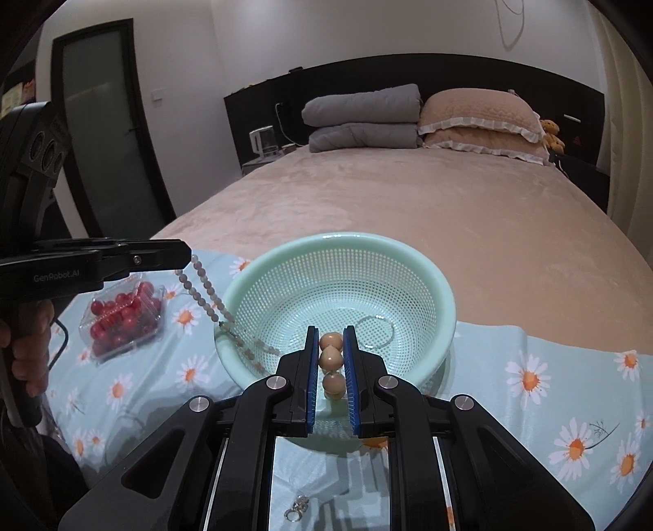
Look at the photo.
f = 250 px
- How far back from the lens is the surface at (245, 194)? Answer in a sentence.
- The range from the camera to the surface at (245, 194) is 79.8 cm.
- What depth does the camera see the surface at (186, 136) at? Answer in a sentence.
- From the viewpoint of this photo, the surface at (186, 136) is 156.1 cm away.
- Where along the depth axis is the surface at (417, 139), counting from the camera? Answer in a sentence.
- From where the picture was taken, the surface at (417, 139) is about 106.3 cm away.
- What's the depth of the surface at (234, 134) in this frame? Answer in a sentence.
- From where the picture was taken, the surface at (234, 134) is about 195.5 cm away.
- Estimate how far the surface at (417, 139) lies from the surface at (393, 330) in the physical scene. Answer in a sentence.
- A straight line from the surface at (393, 330) to the surface at (417, 139) would be 114.4 cm long.
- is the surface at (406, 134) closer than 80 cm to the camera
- Nope
